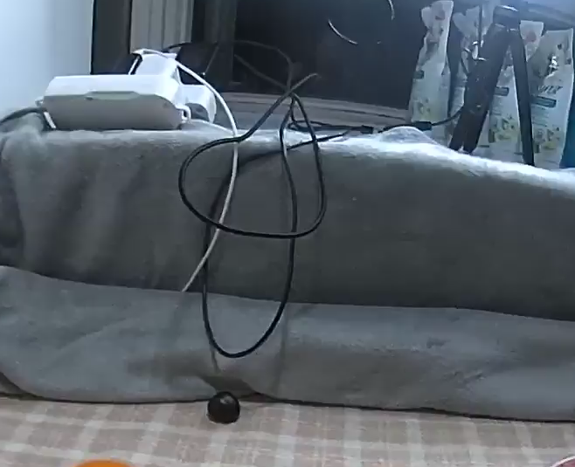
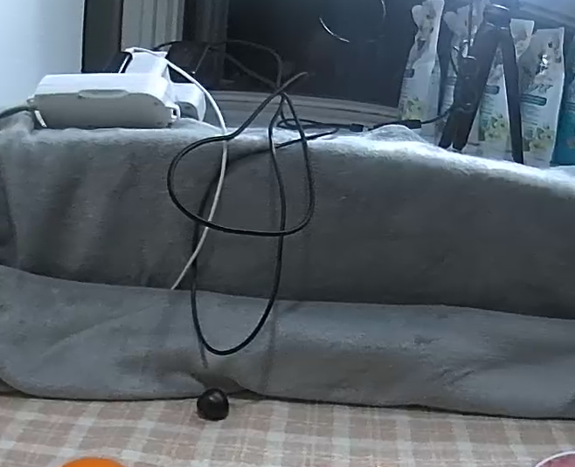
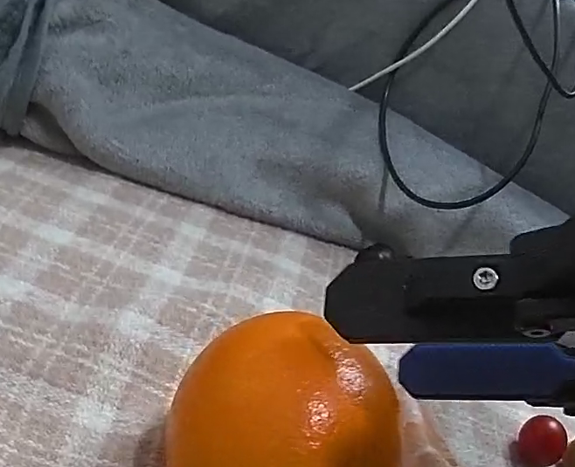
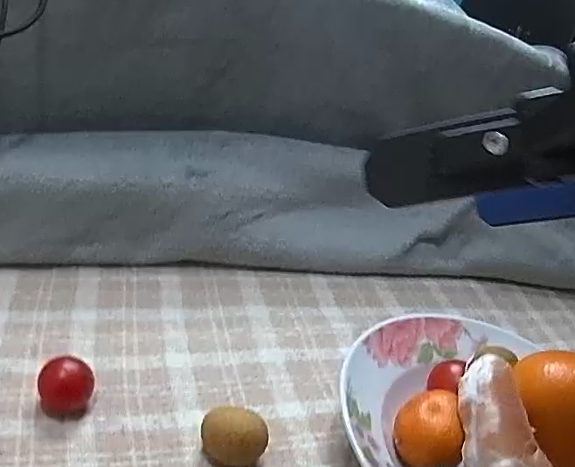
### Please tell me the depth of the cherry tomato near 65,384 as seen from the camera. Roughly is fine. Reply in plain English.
The distance from the camera to the cherry tomato near 65,384 is 20 centimetres.

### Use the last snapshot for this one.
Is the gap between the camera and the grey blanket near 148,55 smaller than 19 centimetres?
No.

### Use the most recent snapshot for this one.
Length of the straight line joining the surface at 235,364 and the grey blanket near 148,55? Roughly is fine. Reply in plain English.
The 3D distance between the surface at 235,364 and the grey blanket near 148,55 comes to 20 centimetres.

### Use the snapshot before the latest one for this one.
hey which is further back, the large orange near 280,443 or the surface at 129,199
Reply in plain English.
For the large orange near 280,443 versus the surface at 129,199, the deeper object is the surface at 129,199.

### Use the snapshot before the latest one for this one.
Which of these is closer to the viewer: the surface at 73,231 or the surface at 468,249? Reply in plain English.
The surface at 73,231 and the surface at 468,249 differ in depth, and the closer of them is the surface at 73,231.

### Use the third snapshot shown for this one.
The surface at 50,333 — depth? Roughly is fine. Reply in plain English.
Looking through the camera, the surface at 50,333 is about 17 centimetres away.

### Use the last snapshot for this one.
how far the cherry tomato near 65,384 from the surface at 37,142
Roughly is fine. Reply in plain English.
distance from the cherry tomato near 65,384 to the surface at 37,142 is roughly 16 centimetres

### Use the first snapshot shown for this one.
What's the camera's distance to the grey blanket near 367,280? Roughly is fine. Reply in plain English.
From where the picture was taken, the grey blanket near 367,280 is about 45 centimetres away.

